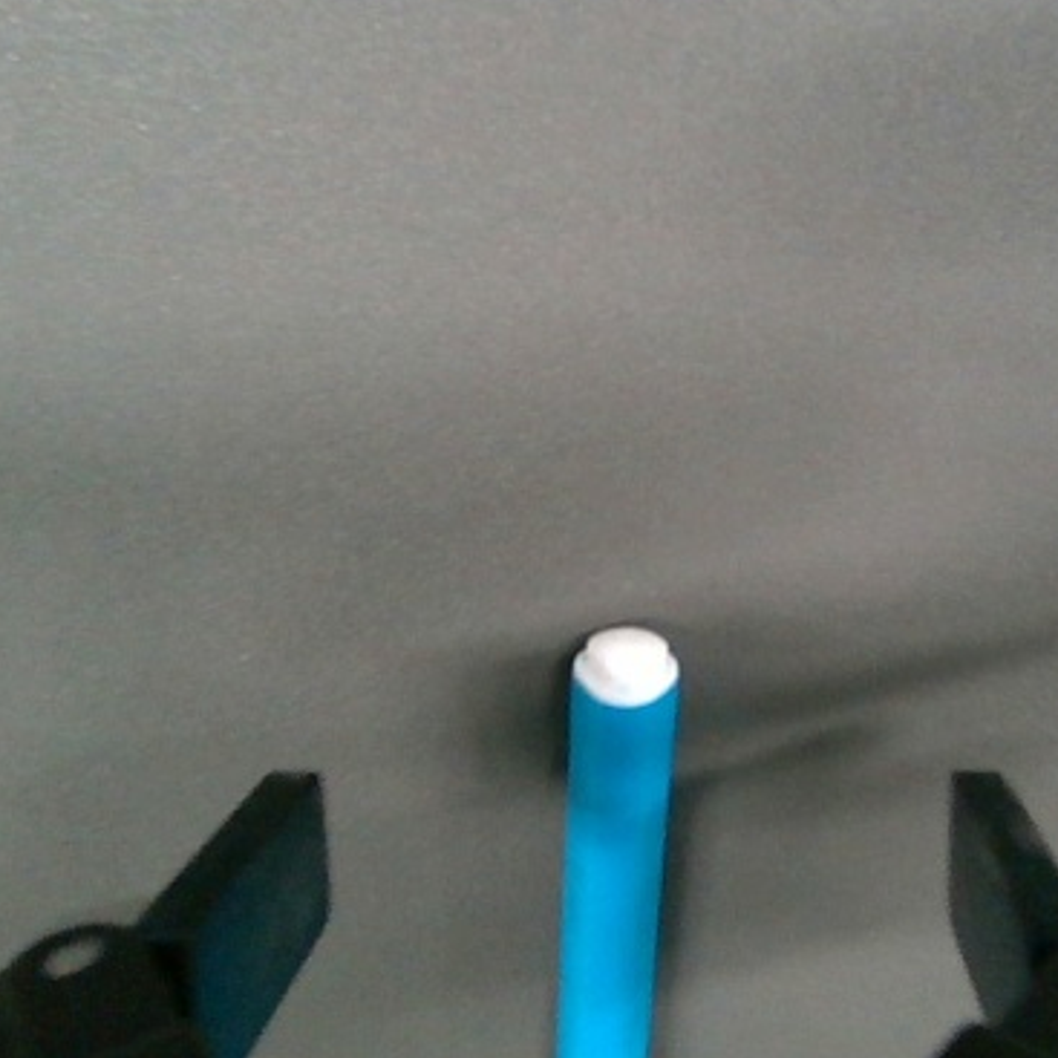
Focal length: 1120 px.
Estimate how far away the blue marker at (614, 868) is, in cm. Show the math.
True size ≈ 1.5 cm
Endpoints: (567, 867), (662, 871)
Size in the image = √((662 − 567)² + (871 − 867)²) = 95 px
Distance from the camera = focal length × true size / size in the image = 1120 × 1.5 / 95 = 17.7 cm
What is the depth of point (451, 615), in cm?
16.9
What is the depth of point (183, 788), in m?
0.18
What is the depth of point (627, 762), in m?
0.17
